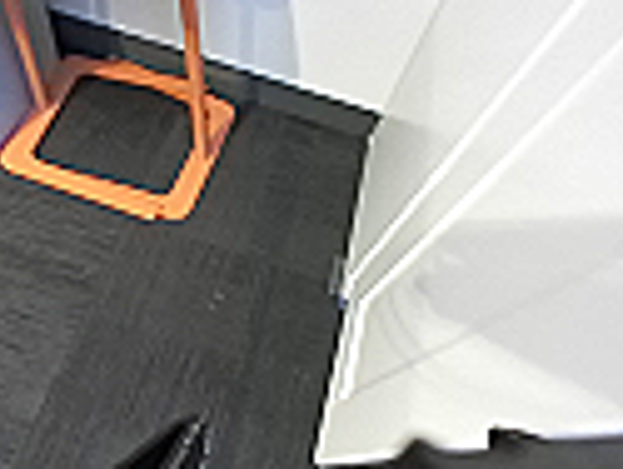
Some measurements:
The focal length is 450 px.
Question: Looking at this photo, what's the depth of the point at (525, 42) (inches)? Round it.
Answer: Its depth is about 24 inches.

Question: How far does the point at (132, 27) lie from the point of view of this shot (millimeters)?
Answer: It's about 1194 millimeters away.

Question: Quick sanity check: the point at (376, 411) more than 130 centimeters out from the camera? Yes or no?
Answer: No.

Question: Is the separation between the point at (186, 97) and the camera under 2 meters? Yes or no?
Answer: Yes.

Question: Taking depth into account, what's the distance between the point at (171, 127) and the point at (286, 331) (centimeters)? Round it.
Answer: That's roughly 64 centimeters.

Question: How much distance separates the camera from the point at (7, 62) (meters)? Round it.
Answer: I'd say 0.97 meters.

